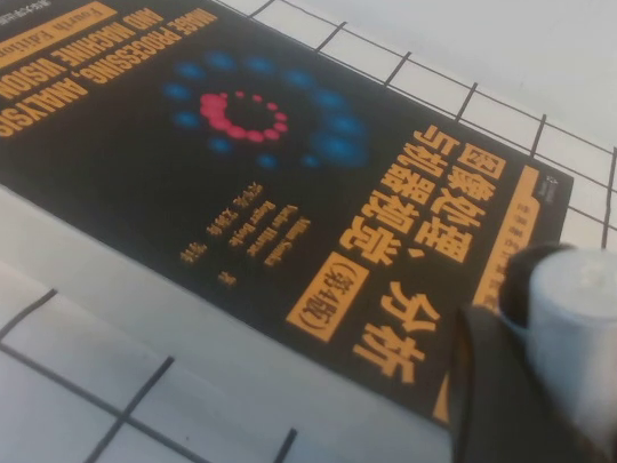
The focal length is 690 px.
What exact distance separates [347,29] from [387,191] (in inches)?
8.58

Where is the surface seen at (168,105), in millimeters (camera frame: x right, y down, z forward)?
(-58, -52, 286)

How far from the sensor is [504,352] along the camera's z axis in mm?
96

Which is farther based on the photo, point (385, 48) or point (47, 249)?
point (385, 48)

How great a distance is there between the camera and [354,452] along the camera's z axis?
220 millimetres

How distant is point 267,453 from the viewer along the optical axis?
0.219 metres

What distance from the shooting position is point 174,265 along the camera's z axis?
0.221 metres

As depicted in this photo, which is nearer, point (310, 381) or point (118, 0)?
point (310, 381)

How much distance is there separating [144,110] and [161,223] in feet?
0.219

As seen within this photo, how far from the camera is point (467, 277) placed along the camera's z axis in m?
0.258

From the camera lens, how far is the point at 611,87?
43.2 cm

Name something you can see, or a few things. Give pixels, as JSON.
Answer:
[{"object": "grey pen", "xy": [590, 319]}]

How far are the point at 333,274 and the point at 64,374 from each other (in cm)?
9.3

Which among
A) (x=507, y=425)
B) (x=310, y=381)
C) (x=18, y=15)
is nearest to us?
(x=507, y=425)

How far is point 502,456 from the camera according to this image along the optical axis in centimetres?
7.0

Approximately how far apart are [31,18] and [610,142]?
0.347 metres

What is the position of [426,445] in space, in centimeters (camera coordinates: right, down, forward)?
(3.5, 6.3, 20.4)

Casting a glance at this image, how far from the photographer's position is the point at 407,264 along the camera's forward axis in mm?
253
